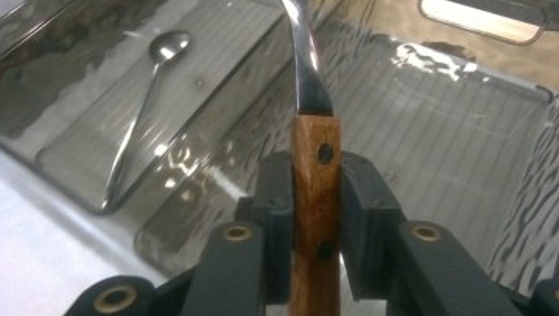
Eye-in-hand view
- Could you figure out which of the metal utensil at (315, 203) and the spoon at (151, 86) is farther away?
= spoon
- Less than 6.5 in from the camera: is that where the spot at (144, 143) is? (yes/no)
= No
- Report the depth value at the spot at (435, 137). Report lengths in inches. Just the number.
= 9.7
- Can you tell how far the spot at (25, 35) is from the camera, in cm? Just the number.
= 25.3
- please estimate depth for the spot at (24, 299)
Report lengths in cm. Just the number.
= 21.9
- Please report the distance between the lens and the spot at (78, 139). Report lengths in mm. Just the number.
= 277
